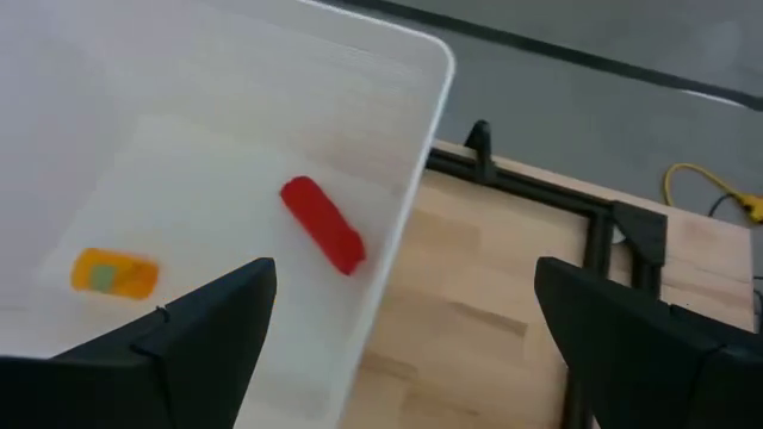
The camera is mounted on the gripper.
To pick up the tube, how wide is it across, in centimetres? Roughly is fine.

4

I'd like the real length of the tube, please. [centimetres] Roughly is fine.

12

